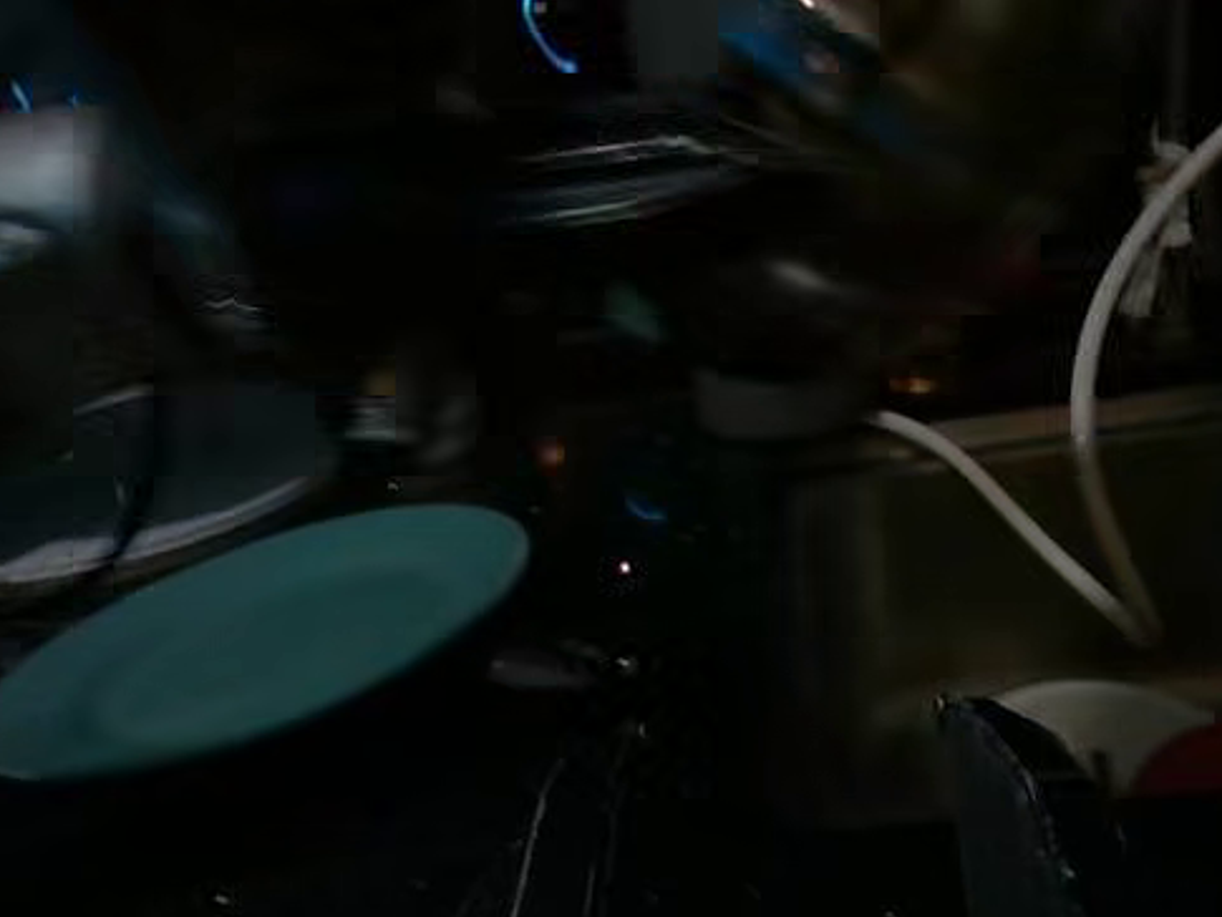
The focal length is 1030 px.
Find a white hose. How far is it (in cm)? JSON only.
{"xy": [895, 421], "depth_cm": 57.9}
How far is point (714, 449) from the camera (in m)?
0.575
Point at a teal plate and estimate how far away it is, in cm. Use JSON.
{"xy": [255, 641], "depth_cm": 39.2}
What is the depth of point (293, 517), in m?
0.509
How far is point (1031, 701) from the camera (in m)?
0.495
